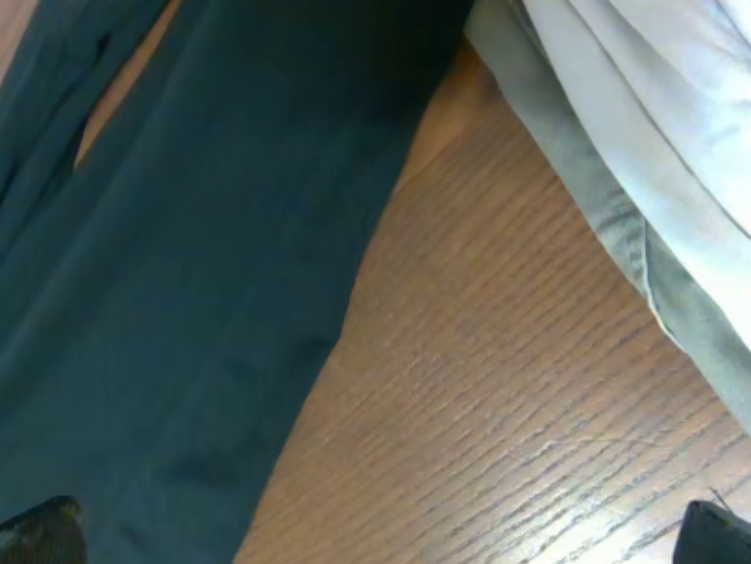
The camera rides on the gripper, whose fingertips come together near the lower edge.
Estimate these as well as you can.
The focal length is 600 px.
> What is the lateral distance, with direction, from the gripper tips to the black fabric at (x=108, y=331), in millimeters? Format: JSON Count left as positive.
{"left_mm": 129}
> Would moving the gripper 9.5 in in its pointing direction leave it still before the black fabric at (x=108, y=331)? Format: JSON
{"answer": false}
